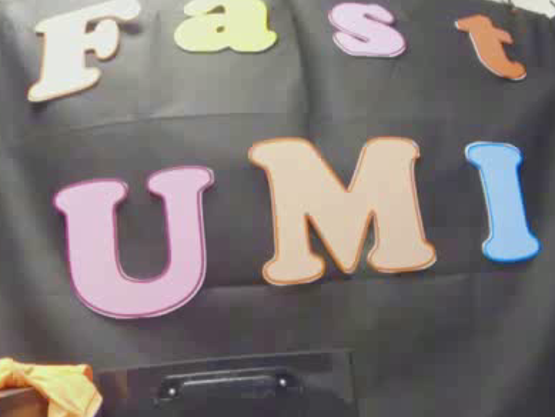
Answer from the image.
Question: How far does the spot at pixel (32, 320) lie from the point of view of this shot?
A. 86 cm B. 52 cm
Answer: A

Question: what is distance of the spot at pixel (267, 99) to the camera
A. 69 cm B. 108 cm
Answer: B

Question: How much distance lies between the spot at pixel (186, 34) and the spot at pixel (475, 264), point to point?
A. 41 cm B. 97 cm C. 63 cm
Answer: B

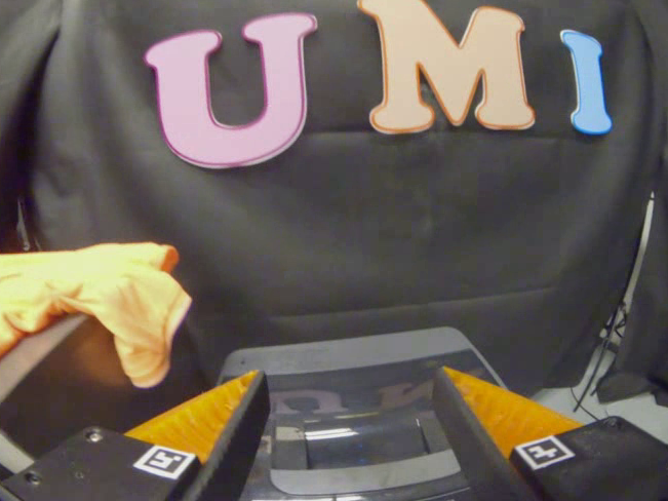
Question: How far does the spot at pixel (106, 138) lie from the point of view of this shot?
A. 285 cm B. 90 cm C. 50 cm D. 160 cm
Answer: C

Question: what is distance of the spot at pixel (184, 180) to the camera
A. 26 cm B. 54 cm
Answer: B

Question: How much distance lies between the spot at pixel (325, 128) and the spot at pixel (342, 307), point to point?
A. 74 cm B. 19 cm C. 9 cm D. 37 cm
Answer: D

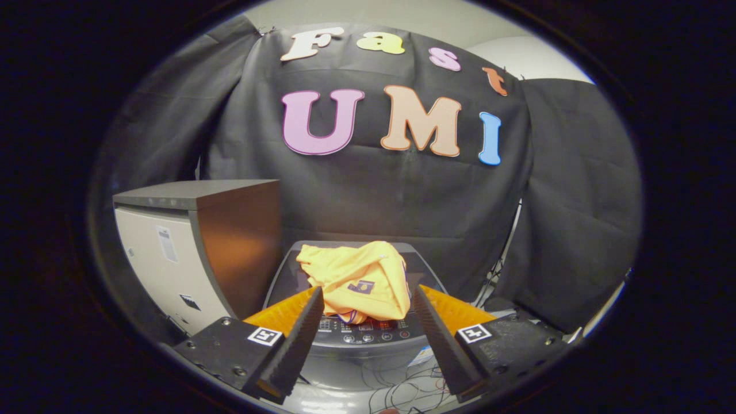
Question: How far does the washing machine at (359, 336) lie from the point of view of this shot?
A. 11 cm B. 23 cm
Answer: B

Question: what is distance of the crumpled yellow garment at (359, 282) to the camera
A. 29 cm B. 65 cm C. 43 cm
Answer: A

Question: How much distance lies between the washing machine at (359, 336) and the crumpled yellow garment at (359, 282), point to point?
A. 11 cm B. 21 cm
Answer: A

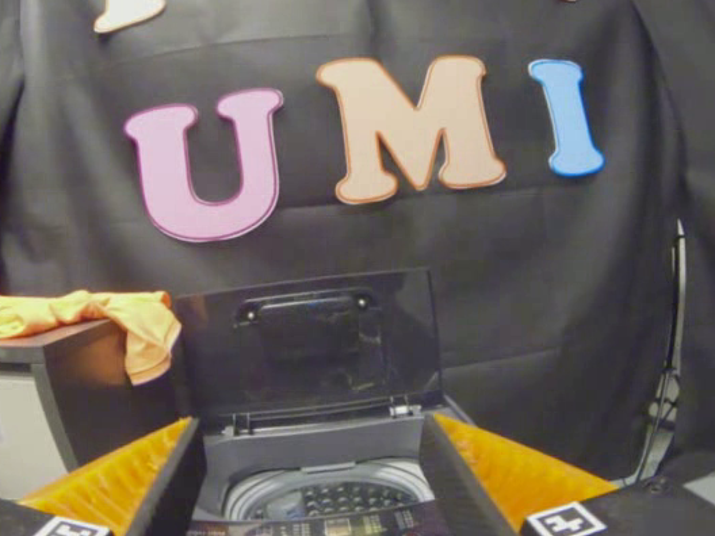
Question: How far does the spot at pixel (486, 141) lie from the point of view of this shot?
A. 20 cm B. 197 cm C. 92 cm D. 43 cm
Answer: C

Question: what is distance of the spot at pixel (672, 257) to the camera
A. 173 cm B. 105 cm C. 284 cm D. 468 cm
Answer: B

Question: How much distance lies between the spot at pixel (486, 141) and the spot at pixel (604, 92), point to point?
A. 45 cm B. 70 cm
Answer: A

